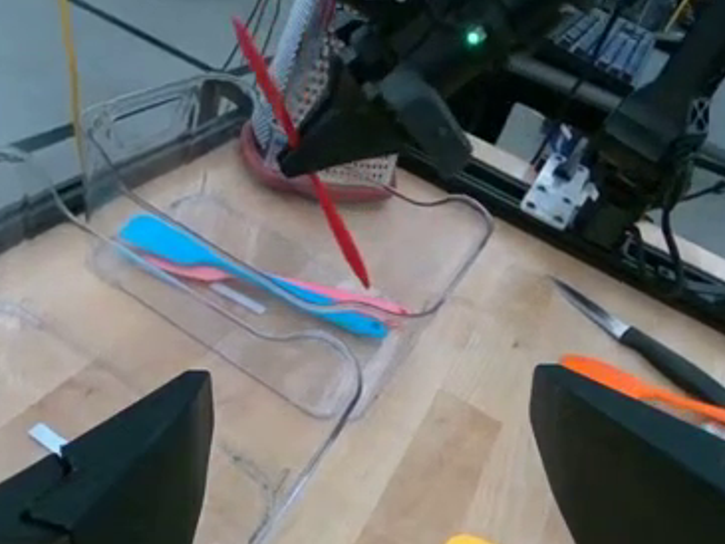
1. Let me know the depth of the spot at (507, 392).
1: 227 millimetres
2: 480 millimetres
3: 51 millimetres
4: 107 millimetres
2
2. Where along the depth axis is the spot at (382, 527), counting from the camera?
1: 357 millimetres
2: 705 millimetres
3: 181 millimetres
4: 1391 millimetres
1
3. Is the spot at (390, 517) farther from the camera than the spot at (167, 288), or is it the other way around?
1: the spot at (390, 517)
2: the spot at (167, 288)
2
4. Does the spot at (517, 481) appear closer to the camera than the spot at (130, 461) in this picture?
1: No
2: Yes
1
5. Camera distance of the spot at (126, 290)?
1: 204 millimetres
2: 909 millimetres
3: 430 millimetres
3
